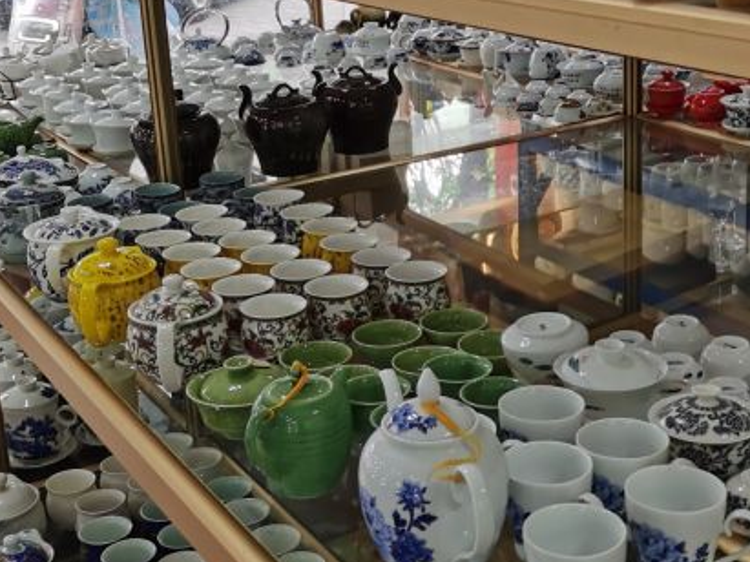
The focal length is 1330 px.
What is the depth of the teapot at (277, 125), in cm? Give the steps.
Endpoints: (283, 83), (283, 179)
True size ≈ 15.6 cm
Size in pixels = 179 - 83 = 96 px
Distance = focal length · true size / size in pixels = 1330 · 15.6 / 96 = 216.1 cm
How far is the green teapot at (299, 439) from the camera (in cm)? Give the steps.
Endpoints: (297, 362), (297, 500)
True size ≈ 12.0 cm
Size in pixels = 500 - 362 = 138 px
Distance = focal length · true size / size in pixels = 1330 · 12.0 / 138 = 115.7 cm
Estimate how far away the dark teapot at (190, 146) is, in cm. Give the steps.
Endpoints: (130, 138), (220, 138)
True size ≈ 14.9 cm
Size in pixels = 220 - 130 = 90 px
Distance = focal length · true size / size in pixels = 1330 · 14.9 / 90 = 220.2 cm
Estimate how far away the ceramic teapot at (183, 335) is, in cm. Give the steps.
Endpoints: (134, 367), (220, 299)
True size ≈ 11.5 cm
Size in pixels = √((220 - 134)² + (367 - 299)²) = 110 px
Distance = focal length · true size / size in pixels = 1330 · 11.5 / 110 = 139.0 cm
